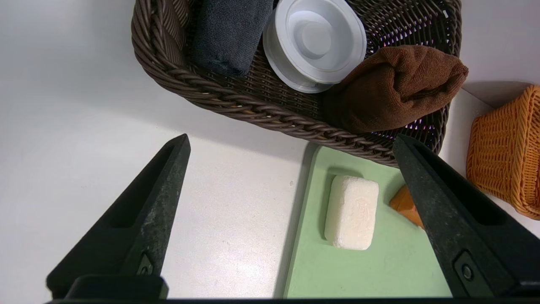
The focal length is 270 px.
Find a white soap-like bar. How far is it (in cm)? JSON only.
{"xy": [349, 228], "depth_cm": 31.5}
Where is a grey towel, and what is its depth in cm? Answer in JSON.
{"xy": [233, 19], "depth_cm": 22.2}
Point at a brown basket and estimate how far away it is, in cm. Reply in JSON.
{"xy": [254, 99], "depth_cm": 19.1}
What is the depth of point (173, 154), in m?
0.104
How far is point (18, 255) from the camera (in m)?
0.213
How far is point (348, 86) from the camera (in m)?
0.270
